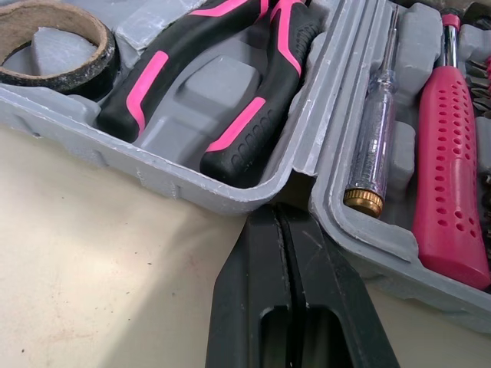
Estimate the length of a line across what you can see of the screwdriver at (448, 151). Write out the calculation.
Physical span ≈ 2.0 cm
Endpoints: (418, 155), (475, 149)
Span in pixels = √((475 − 418)² + (155 − 149)²) = 57 px
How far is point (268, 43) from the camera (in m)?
0.121
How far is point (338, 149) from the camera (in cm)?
8.9
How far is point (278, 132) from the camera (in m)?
0.096
